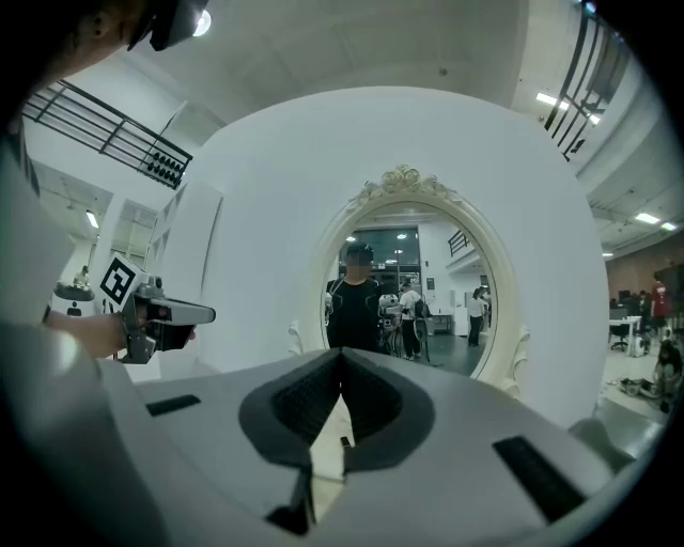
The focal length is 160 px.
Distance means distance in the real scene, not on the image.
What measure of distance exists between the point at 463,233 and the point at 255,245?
0.73 m

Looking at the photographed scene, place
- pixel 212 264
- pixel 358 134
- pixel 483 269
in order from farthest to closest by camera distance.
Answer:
pixel 212 264
pixel 358 134
pixel 483 269

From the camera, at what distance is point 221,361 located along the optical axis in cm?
59.9

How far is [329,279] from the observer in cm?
43.4

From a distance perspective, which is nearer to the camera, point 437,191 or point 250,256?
point 437,191

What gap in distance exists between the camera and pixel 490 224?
12.07 inches

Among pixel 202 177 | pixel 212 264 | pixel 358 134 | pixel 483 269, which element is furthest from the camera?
pixel 202 177

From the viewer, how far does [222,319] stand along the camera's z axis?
0.64m

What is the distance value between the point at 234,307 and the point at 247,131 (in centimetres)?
151.3

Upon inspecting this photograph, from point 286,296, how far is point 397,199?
0.45m

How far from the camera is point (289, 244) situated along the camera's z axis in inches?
21.90

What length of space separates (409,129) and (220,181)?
1293mm

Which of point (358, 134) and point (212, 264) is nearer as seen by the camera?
point (358, 134)

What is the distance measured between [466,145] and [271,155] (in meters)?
0.92

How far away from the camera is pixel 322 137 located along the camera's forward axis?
62.3 cm

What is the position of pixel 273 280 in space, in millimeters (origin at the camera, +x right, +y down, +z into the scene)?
(-247, 33, 555)

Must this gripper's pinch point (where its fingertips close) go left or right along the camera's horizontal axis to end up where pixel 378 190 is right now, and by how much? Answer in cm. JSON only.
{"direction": "right", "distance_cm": 10.6}

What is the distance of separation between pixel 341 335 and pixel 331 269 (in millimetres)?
179

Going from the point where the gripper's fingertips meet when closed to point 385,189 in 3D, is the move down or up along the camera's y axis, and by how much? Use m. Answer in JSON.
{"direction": "up", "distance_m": 0.270}

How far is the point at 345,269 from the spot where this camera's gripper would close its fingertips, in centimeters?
33.5

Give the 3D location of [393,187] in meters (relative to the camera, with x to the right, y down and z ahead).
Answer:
(0.138, -0.222, 0.387)

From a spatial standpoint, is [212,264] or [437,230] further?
[212,264]

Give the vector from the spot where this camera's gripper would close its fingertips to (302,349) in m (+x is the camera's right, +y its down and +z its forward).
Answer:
(-0.094, 0.153, 0.286)

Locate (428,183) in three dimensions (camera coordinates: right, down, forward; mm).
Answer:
(221, -226, 355)

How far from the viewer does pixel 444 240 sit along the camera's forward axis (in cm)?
37.9

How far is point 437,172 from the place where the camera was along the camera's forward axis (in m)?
0.41

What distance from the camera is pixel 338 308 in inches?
16.64
